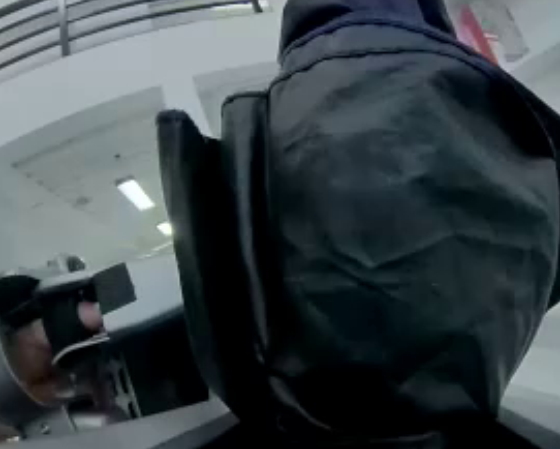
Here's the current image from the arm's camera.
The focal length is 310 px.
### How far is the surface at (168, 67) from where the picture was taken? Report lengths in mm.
About 2067 millimetres.

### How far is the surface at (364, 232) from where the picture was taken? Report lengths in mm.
About 75 millimetres.

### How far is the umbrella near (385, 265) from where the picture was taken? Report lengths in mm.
About 73 millimetres.

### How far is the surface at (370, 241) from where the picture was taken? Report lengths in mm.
About 74 millimetres.

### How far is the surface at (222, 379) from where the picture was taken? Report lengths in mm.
About 87 millimetres.

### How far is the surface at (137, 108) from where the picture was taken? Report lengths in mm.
About 2237 millimetres.

